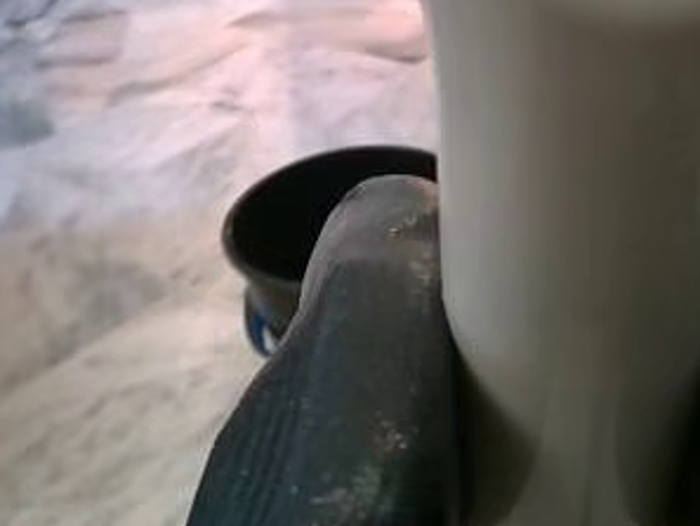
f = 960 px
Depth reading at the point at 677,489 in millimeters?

79 millimetres.

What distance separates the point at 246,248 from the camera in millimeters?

The depth is 1116 millimetres.

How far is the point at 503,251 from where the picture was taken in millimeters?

62 millimetres, roughly.

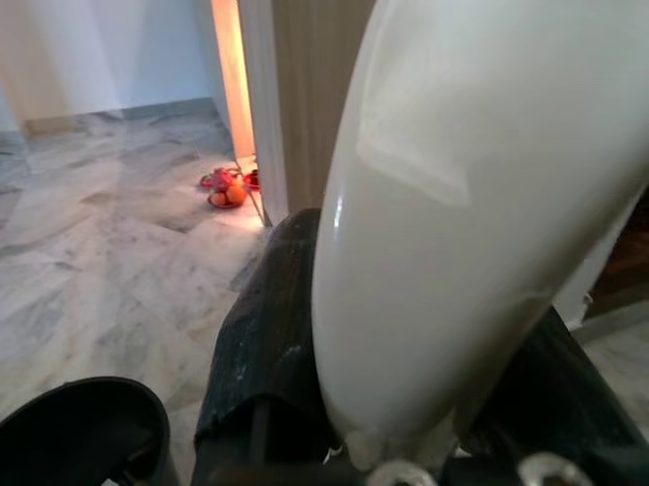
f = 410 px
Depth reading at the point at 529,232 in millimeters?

65 millimetres.

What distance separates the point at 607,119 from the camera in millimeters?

The depth is 58 millimetres.

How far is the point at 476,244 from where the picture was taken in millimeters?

68 millimetres, roughly.

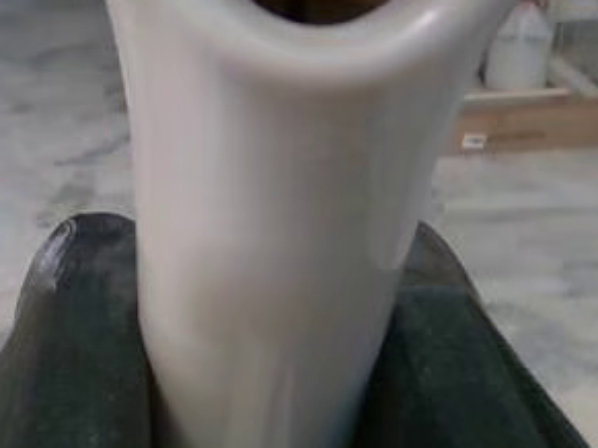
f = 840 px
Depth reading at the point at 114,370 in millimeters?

65 millimetres.

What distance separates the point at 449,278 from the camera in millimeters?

The depth is 89 millimetres.

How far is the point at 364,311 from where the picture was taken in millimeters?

67 millimetres, roughly.

